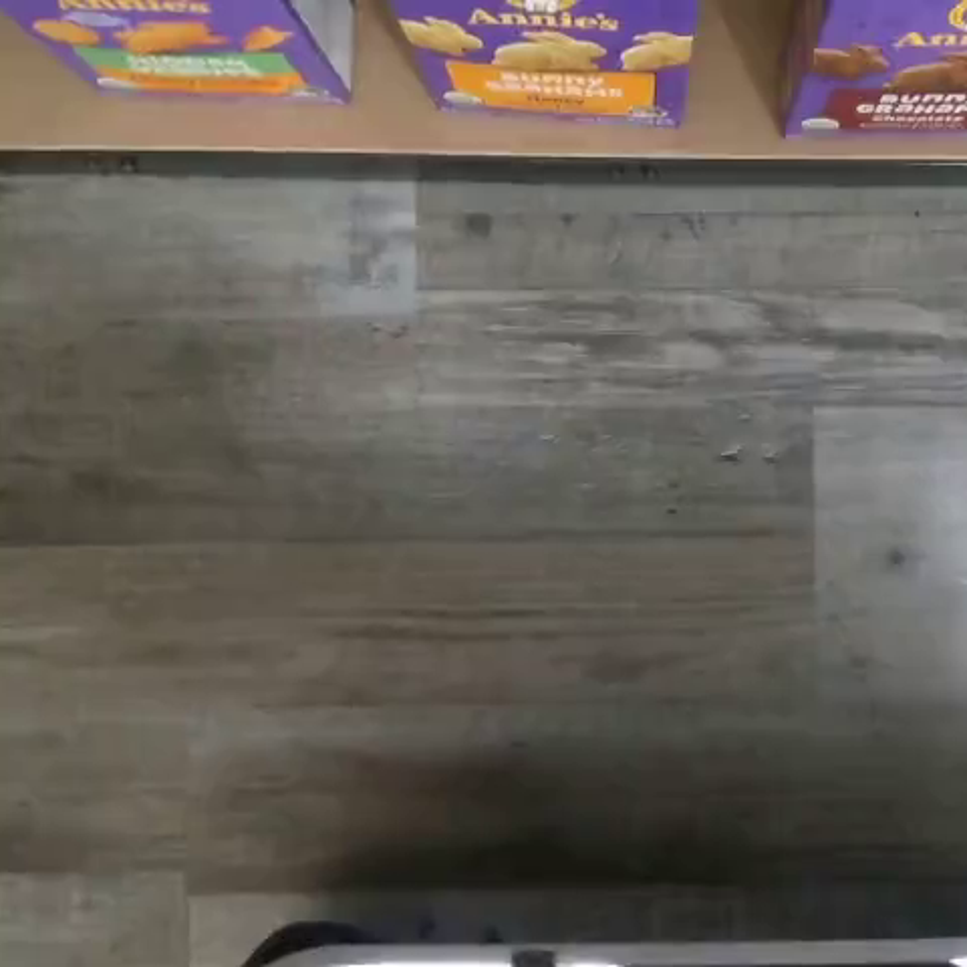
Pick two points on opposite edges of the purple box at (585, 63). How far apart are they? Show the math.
True span ≈ 13.6 cm
Endpoints: (418, 63), (687, 63)
Span in pixels = 687 − 418 = 269 px
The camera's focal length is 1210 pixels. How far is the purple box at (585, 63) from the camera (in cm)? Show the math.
Depth = focal length × true span / span in pixels = 1210 × 13.6 / 269 = 61.2 cm
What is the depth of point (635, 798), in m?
0.75
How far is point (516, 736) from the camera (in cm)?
75.3
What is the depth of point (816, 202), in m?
0.77
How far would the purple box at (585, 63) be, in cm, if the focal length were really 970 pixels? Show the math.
Depth = focal length × true span / span in pixels = 970 × 13.6 / 269 = 49.0 cm
